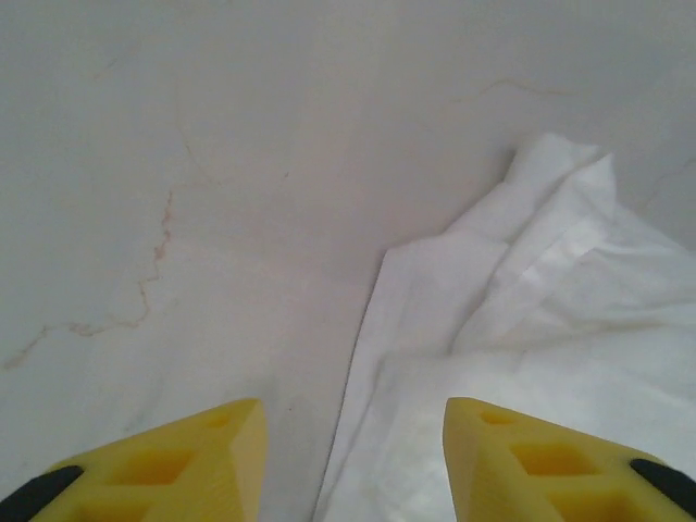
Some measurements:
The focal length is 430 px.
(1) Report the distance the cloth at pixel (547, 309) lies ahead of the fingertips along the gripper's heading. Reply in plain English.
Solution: Along the tool axis, the cloth at pixel (547, 309) sits beyond the tool tip by 0.181 metres.
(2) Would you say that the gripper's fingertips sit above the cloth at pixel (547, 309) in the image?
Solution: No.
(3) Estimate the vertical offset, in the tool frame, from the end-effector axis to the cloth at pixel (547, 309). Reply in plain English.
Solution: The gripper's vertical error to the cloth at pixel (547, 309), expressed in its own frame, is 0.085 metres down.
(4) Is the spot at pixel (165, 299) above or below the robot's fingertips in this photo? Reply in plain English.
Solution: In the photo, the spot at pixel (165, 299) is above the robot's fingertips.
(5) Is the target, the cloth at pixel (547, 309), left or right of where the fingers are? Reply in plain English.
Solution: The cloth at pixel (547, 309) lies to the gripper's right.
